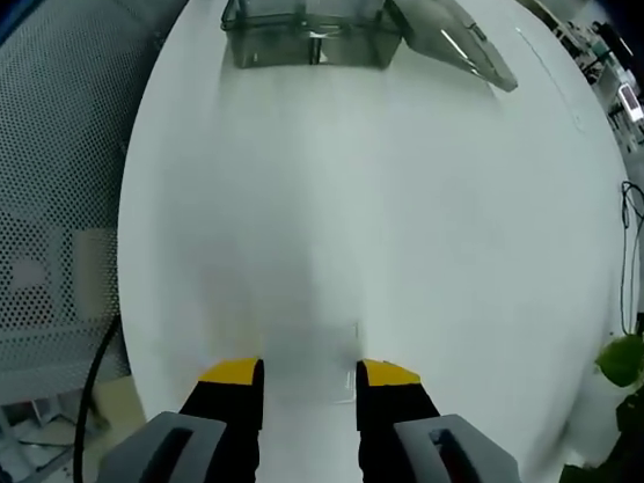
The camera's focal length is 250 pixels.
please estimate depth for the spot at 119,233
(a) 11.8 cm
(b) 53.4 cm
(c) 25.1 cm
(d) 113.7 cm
a

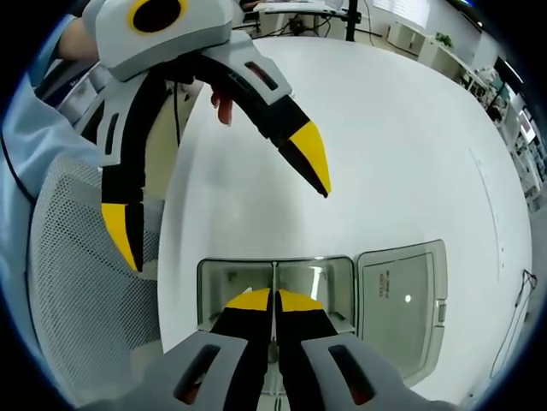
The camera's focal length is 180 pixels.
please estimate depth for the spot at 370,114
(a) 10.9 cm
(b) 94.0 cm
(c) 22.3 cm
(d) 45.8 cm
c

